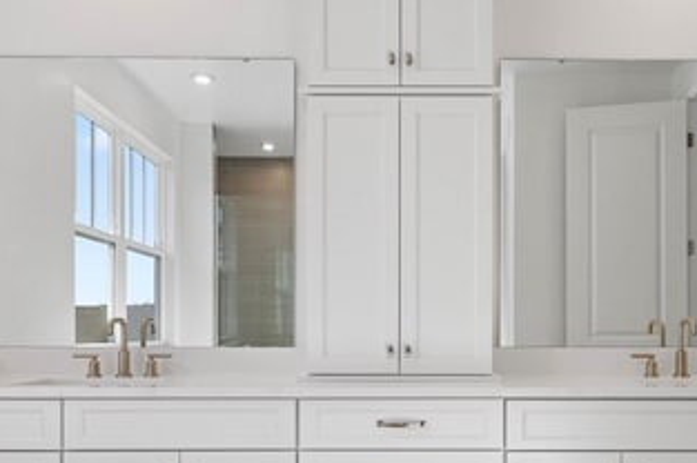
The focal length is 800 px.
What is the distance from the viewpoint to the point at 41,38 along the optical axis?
2953 mm

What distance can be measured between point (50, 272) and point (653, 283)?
208 cm

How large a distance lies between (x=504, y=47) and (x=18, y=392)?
75.6 inches

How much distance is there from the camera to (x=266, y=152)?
9.41 feet

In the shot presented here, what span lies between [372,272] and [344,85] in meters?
0.58

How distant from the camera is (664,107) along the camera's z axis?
109 inches

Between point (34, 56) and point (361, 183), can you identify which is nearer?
point (361, 183)

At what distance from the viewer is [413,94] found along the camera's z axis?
2.50 m

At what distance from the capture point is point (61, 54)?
2.93m

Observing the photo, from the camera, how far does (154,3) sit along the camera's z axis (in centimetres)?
295

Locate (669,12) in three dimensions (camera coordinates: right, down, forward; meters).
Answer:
(1.13, -0.76, 2.83)

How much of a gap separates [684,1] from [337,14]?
126cm

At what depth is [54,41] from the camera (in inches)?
116

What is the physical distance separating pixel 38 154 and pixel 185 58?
0.60 metres

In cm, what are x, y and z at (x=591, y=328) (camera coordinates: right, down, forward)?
(84, 33, 268)

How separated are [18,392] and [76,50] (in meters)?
1.29

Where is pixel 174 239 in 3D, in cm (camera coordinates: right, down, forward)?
(-60, 3, 284)

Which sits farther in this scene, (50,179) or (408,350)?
(50,179)

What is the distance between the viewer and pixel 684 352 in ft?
8.43

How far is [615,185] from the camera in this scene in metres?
2.71
